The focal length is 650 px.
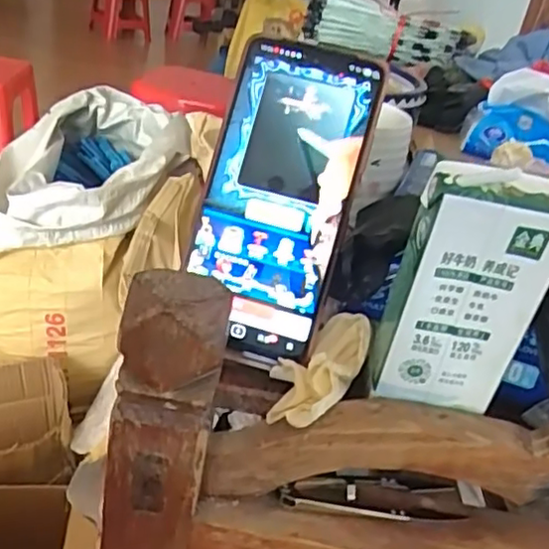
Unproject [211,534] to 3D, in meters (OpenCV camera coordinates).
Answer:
(-0.031, 0.128, 0.319)

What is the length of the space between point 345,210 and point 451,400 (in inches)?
4.21

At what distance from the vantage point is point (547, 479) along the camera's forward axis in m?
0.30

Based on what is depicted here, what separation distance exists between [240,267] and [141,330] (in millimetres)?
85

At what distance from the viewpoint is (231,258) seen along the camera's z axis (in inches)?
13.29

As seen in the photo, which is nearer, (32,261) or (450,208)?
(450,208)

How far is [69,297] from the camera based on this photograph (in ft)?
3.33

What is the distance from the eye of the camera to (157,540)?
32.3 centimetres

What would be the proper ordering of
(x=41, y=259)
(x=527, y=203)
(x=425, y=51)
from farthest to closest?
(x=425, y=51) → (x=41, y=259) → (x=527, y=203)

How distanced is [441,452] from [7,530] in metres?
0.72

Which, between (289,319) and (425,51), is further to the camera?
(425,51)

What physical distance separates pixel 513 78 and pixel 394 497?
57.3 cm

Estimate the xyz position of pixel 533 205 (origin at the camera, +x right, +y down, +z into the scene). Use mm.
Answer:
(101, -27, 255)

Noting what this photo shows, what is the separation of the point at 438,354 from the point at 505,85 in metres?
0.56

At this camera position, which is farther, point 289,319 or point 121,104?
point 121,104

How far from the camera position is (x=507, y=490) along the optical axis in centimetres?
30.9

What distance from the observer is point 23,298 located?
1.02 m

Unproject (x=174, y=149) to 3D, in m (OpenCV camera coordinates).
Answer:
(-0.165, -0.205, 1.059)

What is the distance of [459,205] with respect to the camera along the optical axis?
0.840 ft

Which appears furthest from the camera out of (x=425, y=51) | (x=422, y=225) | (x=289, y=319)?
(x=425, y=51)

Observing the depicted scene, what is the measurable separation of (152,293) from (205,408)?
5.8 cm

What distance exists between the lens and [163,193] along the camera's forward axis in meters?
1.03

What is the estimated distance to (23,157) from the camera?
3.707 ft
